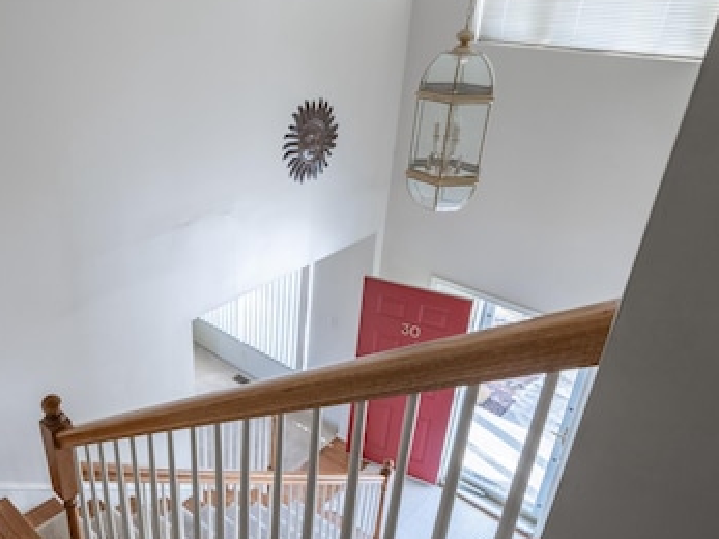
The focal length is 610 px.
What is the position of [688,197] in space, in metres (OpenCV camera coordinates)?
(0.22, -0.05, 0.47)

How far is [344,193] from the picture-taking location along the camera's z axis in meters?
4.71

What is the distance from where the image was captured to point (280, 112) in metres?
3.81

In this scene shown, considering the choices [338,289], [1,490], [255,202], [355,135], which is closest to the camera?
[1,490]

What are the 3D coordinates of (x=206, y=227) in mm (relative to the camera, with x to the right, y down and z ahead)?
(-932, -255, 3534)

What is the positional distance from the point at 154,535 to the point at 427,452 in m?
3.79

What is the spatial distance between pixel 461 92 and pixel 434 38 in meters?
2.15

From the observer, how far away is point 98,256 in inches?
115

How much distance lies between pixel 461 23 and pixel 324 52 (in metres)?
1.11

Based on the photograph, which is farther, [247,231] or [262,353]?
[262,353]

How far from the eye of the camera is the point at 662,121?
4.07 m

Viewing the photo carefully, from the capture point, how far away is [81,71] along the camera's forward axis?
2.60m

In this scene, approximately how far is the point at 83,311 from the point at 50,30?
52.9 inches

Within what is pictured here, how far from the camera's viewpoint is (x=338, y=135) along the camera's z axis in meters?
4.40

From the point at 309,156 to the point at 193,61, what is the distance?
3.97ft

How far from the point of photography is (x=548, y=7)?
434 cm

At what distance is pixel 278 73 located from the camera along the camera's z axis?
370cm

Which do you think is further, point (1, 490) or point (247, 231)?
point (247, 231)

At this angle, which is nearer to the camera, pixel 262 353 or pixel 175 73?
pixel 175 73

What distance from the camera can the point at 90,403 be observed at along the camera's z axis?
10.3ft

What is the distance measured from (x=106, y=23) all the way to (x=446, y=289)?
3415mm

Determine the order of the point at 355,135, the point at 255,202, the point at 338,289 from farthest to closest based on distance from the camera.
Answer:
the point at 338,289 → the point at 355,135 → the point at 255,202

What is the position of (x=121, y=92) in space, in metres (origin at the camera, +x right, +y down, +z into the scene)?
(-1.15, -0.85, 2.80)
